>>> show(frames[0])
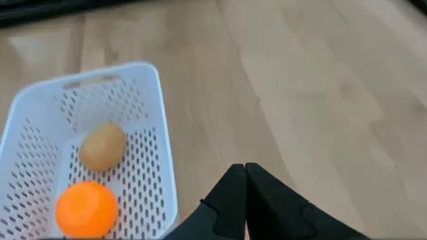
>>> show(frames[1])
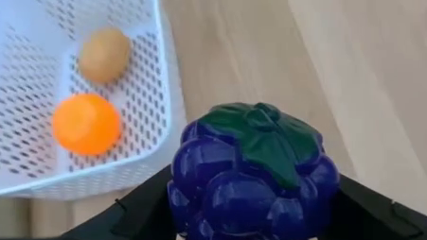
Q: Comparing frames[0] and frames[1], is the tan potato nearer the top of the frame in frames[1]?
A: yes
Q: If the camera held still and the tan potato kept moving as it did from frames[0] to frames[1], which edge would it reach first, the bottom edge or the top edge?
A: the top edge
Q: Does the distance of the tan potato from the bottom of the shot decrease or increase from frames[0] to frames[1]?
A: increase
